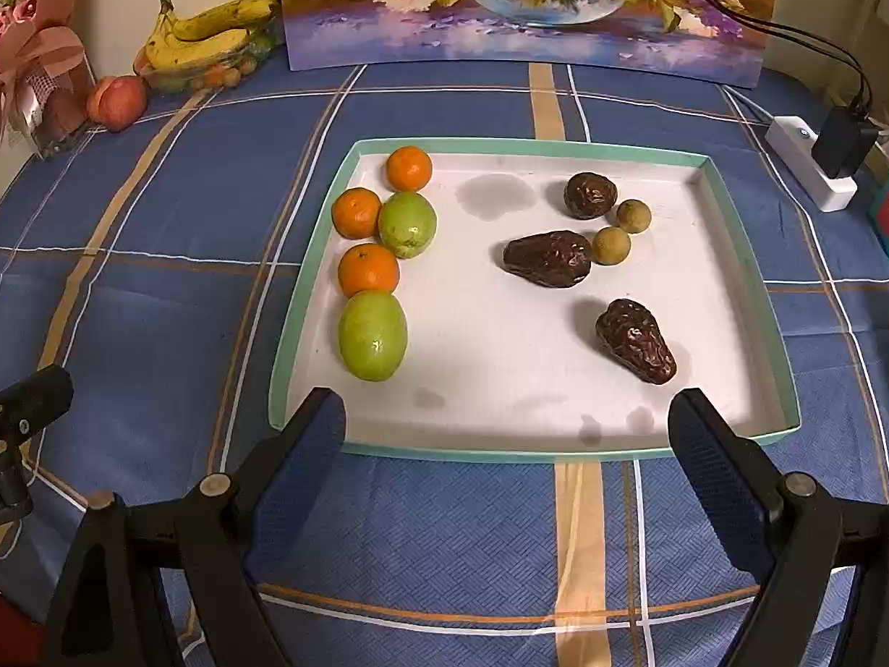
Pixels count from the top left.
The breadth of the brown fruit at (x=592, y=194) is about 3.9cm.
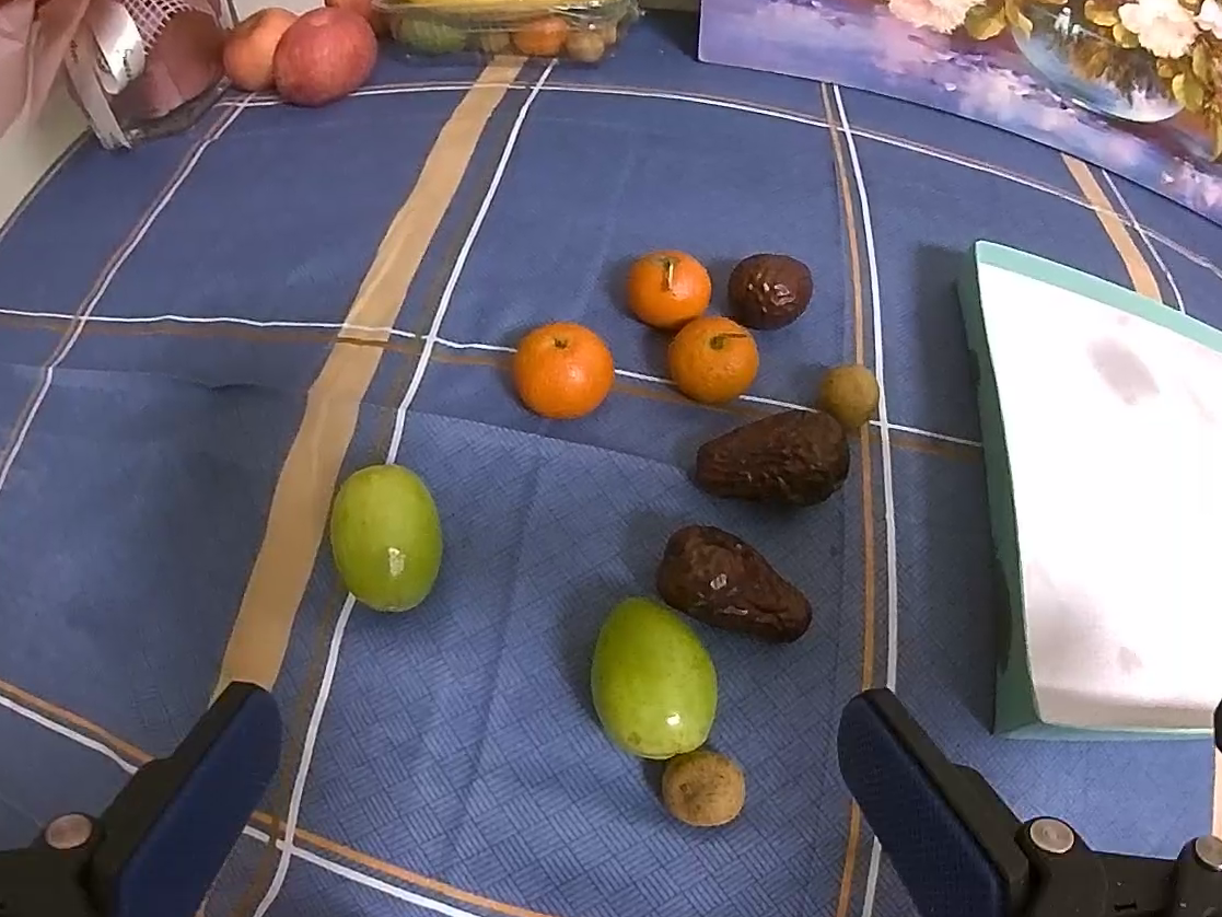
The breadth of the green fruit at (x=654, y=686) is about 3.8cm.
